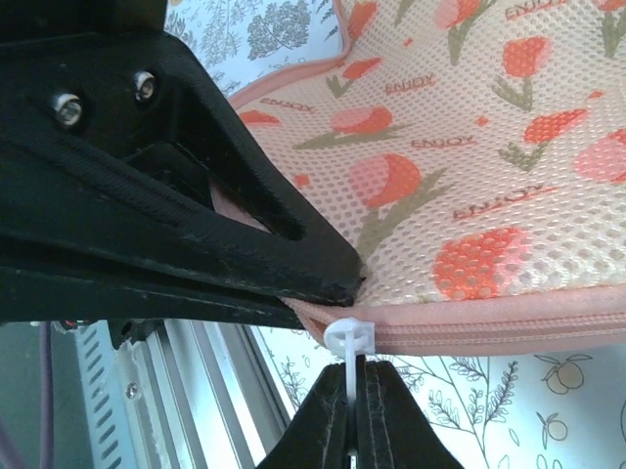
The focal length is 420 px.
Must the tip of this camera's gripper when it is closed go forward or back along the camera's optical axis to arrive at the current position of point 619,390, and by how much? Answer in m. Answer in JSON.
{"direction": "forward", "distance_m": 0.043}

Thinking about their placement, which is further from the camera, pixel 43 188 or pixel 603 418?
pixel 603 418

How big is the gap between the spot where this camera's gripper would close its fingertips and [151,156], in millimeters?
77

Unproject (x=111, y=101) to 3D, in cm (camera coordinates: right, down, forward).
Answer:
(-4.1, -2.7, 9.0)

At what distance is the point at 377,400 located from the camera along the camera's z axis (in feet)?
0.24

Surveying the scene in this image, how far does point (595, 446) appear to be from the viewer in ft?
0.45

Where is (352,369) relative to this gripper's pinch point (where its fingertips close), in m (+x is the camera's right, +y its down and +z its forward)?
(-0.003, -0.008, -0.013)

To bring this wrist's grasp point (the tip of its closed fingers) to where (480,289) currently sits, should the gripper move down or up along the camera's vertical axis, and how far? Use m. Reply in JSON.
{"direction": "up", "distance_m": 0.023}

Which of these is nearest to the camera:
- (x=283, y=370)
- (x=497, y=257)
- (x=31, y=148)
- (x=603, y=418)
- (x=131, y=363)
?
(x=31, y=148)

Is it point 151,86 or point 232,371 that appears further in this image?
point 232,371

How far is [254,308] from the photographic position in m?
0.09

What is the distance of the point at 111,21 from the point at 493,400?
175 millimetres

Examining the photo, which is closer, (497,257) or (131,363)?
(497,257)

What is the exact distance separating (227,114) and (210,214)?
34 mm

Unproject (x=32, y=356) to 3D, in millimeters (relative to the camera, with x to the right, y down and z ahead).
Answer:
(-226, 99, 360)

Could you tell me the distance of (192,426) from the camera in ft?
0.81

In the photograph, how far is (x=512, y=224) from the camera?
0.10 metres

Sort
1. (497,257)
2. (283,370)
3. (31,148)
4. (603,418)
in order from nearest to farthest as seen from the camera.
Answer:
(31,148), (497,257), (603,418), (283,370)

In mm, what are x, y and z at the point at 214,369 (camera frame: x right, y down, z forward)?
(-57, 80, 252)

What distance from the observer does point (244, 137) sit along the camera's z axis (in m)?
0.10

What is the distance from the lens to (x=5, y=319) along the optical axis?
0.09 m

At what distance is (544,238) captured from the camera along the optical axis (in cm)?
9.4

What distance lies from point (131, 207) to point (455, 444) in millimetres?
155

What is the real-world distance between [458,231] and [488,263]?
0.01 meters

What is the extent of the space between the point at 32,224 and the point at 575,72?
0.17 meters

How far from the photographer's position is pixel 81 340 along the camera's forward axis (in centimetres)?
33.7

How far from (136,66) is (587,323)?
0.11m
